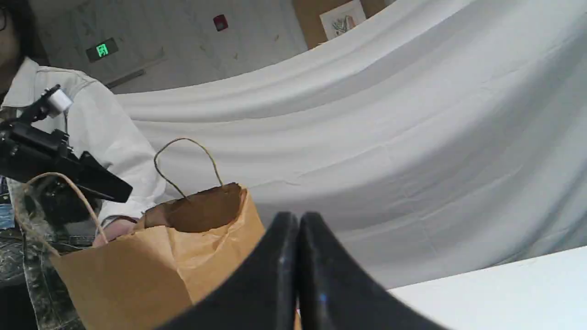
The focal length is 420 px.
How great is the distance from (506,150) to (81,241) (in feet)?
3.642

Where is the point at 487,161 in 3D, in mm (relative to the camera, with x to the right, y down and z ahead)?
(547, 58, 1206)

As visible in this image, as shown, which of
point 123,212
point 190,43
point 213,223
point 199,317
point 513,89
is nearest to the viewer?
point 199,317

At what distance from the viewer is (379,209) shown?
1289 mm

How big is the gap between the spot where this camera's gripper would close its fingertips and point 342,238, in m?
1.265

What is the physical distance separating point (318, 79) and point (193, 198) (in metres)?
0.779

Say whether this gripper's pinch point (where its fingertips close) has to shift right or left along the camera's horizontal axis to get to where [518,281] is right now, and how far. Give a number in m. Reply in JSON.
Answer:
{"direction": "right", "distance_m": 0.318}

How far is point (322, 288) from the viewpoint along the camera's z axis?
0.251 feet

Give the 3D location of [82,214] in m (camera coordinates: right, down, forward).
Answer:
(-0.468, 0.162, 0.919)

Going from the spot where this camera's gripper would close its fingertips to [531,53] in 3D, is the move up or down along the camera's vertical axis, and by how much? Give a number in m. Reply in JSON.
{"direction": "up", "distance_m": 0.251}

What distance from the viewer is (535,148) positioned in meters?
1.185

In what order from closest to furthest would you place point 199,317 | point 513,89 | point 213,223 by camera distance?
point 199,317 → point 213,223 → point 513,89

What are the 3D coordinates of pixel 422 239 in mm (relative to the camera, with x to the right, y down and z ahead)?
(390, 309, 1305)

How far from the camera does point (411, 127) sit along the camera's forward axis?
4.003ft

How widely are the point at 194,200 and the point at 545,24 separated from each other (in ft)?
3.190

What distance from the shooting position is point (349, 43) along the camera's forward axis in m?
1.246

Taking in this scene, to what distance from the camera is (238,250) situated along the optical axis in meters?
0.462

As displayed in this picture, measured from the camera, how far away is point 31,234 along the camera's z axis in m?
0.867

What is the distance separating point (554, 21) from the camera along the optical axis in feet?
3.420

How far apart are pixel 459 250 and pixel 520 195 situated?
245 millimetres

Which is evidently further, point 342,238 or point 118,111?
point 342,238

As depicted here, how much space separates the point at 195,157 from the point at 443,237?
837 millimetres

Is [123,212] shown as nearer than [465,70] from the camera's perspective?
Yes

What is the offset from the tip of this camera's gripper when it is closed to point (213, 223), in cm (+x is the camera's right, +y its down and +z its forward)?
(-11.2, 8.2, 44.1)

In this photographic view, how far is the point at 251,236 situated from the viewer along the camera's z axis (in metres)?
0.485

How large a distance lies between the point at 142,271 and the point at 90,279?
0.065 meters

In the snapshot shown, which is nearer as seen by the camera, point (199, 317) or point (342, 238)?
point (199, 317)
